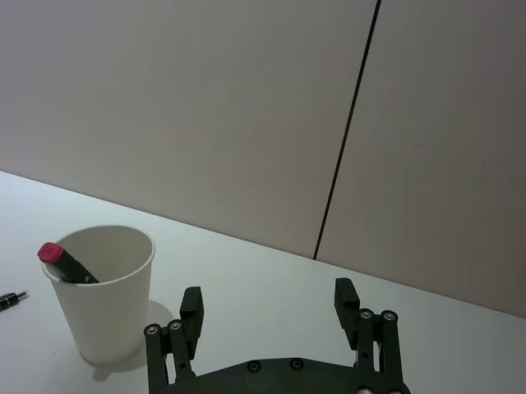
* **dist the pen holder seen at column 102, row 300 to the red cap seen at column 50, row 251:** 3 inches.
